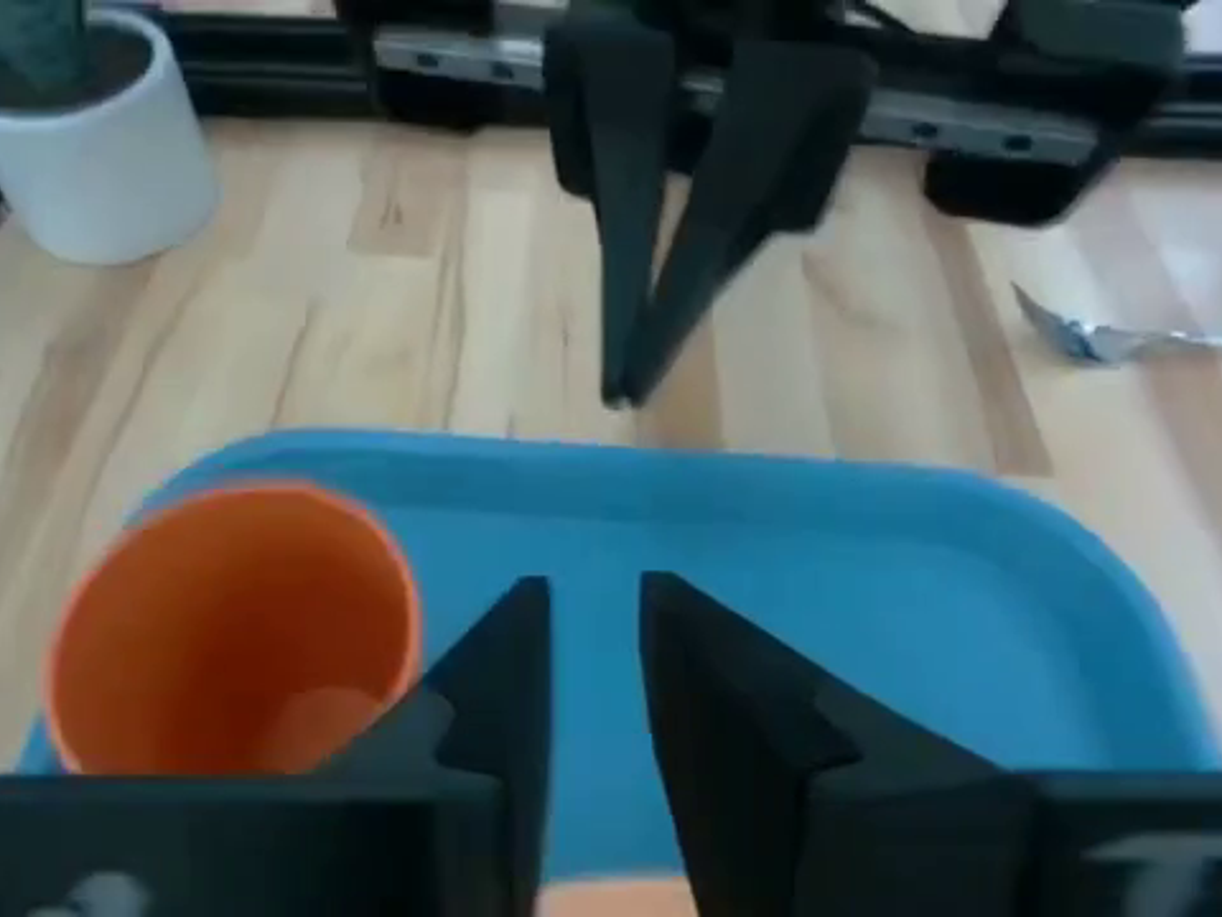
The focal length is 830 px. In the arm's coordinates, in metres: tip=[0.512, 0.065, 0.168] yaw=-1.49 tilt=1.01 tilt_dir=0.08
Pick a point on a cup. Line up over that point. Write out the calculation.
Cup: pixel (238, 625)
Spot straight below the gripper: (553, 874)
Gap right in the picture ≈ -0.084 m
Gap up in the picture ≈ 0.048 m
Picture right, in the arm's axes = (cos(yaw), sin(yaw)) = (cos(-1.49), sin(-1.49)) = (0.081, -0.997)
Picture up, in the arm's axes = (-sin(yaw), cos(yaw)) = (0.997, 0.081)
Move = gap right · picture right + gap up · picture up = -0.084 · (0.081, -0.997) + 0.048 · (0.997, 0.081) = (0.041, 0.088) m
Target = tip + move = (0.512, 0.065) + (0.041, 0.088) = (0.553, 0.153) m
Distance to move = √(0.041² + 0.088²) = 0.097 m
Lined up already (within 0.02 m)? 0.097 ≥ 0.02, so no
